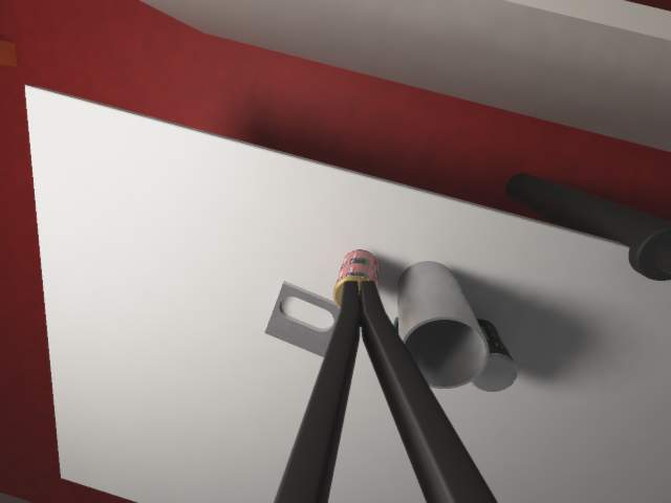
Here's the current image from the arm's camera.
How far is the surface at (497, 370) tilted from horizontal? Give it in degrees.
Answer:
0
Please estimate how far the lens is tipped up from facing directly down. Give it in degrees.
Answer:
22
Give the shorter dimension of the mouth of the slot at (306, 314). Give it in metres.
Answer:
0.052
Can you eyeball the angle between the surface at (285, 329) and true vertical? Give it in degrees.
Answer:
90
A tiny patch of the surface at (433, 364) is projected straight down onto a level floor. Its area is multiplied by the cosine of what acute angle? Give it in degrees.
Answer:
90
